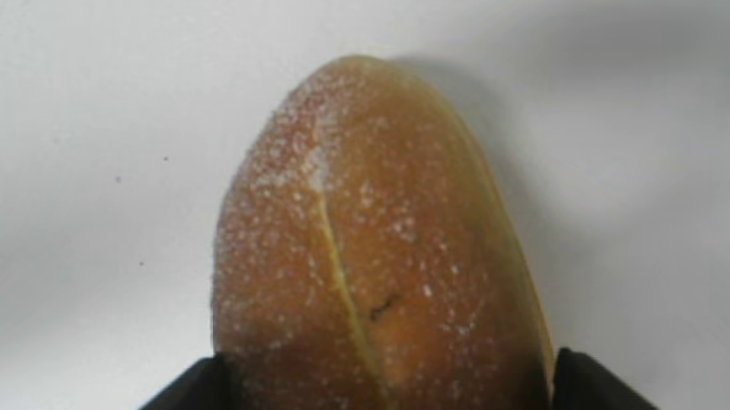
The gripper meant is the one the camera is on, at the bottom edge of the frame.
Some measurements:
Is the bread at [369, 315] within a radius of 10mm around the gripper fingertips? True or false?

False

